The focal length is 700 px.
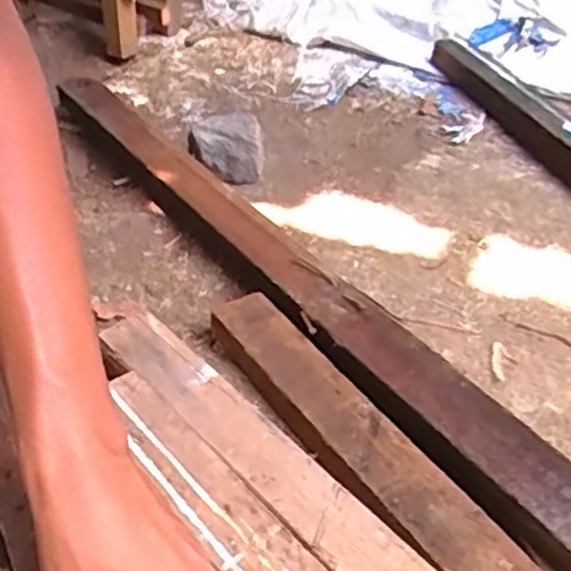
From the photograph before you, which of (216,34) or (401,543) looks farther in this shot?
(216,34)

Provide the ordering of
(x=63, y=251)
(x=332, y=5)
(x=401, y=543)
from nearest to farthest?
(x=63, y=251) < (x=401, y=543) < (x=332, y=5)

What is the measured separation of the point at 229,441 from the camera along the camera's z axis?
0.58m

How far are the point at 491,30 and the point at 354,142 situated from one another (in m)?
0.38

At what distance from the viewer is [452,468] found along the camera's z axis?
22.21 inches

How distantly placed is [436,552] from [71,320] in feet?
1.06

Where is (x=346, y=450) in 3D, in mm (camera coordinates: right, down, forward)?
(49, 136, 577)

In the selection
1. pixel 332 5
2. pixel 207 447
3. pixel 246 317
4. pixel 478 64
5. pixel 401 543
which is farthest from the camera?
pixel 332 5

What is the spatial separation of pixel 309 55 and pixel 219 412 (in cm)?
88.0

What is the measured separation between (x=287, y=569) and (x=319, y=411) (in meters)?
0.15

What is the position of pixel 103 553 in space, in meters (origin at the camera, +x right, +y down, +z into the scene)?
(-0.082, 0.121, 0.303)

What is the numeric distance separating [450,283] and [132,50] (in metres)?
0.77

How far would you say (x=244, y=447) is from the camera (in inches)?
22.52

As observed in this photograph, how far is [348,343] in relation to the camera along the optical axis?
0.66 metres

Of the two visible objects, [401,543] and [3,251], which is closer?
[3,251]

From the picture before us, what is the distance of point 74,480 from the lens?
0.31 meters

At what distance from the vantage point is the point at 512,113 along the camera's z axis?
1.09m

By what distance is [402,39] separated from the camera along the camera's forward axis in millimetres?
1319

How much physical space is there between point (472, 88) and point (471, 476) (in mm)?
780

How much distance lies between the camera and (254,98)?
1.16 metres

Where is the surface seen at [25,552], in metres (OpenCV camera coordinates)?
(-0.171, 0.175, 0.435)

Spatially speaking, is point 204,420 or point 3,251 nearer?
point 3,251

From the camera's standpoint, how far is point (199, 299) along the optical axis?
0.78m
